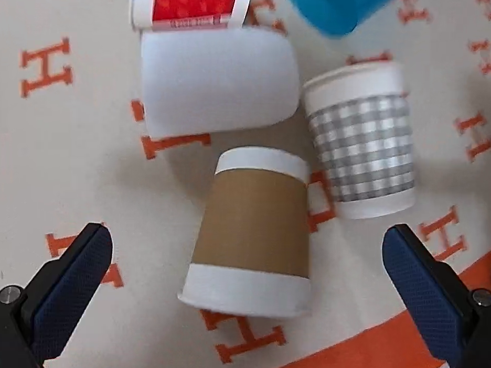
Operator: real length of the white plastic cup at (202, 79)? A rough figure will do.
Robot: about 9 cm
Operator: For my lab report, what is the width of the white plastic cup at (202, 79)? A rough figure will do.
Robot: about 6 cm
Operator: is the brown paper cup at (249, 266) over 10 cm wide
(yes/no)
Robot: no
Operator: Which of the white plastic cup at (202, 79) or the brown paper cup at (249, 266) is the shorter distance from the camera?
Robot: the brown paper cup
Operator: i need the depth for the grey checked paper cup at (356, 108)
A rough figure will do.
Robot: about 17 cm
